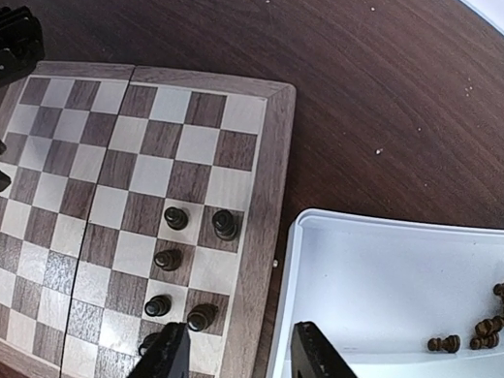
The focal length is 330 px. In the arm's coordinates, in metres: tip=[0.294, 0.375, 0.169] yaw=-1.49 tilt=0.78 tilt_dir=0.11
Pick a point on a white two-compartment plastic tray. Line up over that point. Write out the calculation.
White two-compartment plastic tray: at (383, 286)
Where the gripper would land: (248, 306)
Error right in the image ≈ 0.109 m
Error up in the image ≈ 0.006 m
Image right, in the arm's axes = (cos(yaw), sin(yaw)) = (cos(-1.49), sin(-1.49)) = (0.081, -0.997)
Image up, in the arm's axes = (-sin(yaw), cos(yaw)) = (0.997, 0.081)
Move = error right × image right + error up × image up = 0.109 × (0.081, -0.997) + 0.006 × (0.997, 0.081) = (0.015, -0.108) m
Goal = tip + move = (0.294, 0.375) + (0.015, -0.108) = (0.309, 0.267) m
Length of the move = √(0.015² + (-0.108)²) = 0.109 m
Lined up already (within 0.02 m)? 0.109 ≥ 0.02, so no
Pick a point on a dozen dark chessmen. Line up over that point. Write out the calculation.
Dozen dark chessmen: at (487, 335)
Where the gripper would land: (248, 306)
Error right in the image ≈ 0.211 m
Error up in the image ≈ -0.056 m
Image right, in the arm's axes = (cos(yaw), sin(yaw)) = (cos(-1.49), sin(-1.49)) = (0.081, -0.997)
Image up, in the arm's axes = (-sin(yaw), cos(yaw)) = (0.997, 0.081)
Move = error right × image right + error up × image up = 0.211 × (0.081, -0.997) + (-0.056) × (0.997, 0.081) = (-0.039, -0.215) m
Goal = tip + move = (0.294, 0.375) + (-0.039, -0.215) = (0.255, 0.160) m
Length of the move = √((-0.039)² + (-0.215)²) = 0.219 m
Lined up already (within 0.02 m)? 0.219 ≥ 0.02, so no
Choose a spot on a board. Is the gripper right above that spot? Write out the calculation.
Board: at (114, 145)
Where the gripper would land: (248, 306)
Error right in the image ≈ -0.104 m
Error up in the image ≈ 0.123 m
Image right, in the arm's axes = (cos(yaw), sin(yaw)) = (cos(-1.49), sin(-1.49)) = (0.081, -0.997)
Image up, in the arm's axes = (-sin(yaw), cos(yaw)) = (0.997, 0.081)
Move = error right × image right + error up × image up = -0.104 × (0.081, -0.997) + 0.123 × (0.997, 0.081) = (0.114, 0.114) m
Goal = tip + move = (0.294, 0.375) + (0.114, 0.114) = (0.408, 0.489) m
Length of the move = √(0.114² + 0.114²) = 0.161 m
Lined up (within 0.02 m)? 0.161 ≥ 0.02, so no
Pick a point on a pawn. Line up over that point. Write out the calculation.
Pawn: at (450, 344)
Where the gripper would land: (248, 306)
Error right in the image ≈ 0.167 m
Error up in the image ≈ -0.054 m
Image right, in the arm's axes = (cos(yaw), sin(yaw)) = (cos(-1.49), sin(-1.49)) = (0.081, -0.997)
Image up, in the arm's axes = (-sin(yaw), cos(yaw)) = (0.997, 0.081)
Move = error right × image right + error up × image up = 0.167 × (0.081, -0.997) + (-0.054) × (0.997, 0.081) = (-0.040, -0.171) m
Goal = tip + move = (0.294, 0.375) + (-0.040, -0.171) = (0.254, 0.204) m
Length of the move = √((-0.040)² + (-0.171)²) = 0.176 m
Lined up already (within 0.02 m)? 0.176 ≥ 0.02, so no
